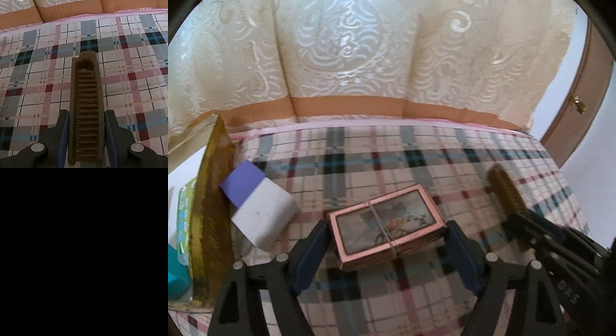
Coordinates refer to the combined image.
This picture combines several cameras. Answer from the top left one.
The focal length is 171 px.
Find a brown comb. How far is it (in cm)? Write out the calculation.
Pixel: (85, 110)
Edge pixels: (69, 108), (104, 109)
Apparent span = √((104 − 69)² + (109 − 108)²) = 35 px
Real span ≈ 2.5 cm
Distance = focal length × real span / apparent span = 171 × 2.5 / 35 = 12.2 cm
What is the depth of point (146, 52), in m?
0.187
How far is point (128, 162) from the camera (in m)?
0.073
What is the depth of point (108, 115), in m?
0.112
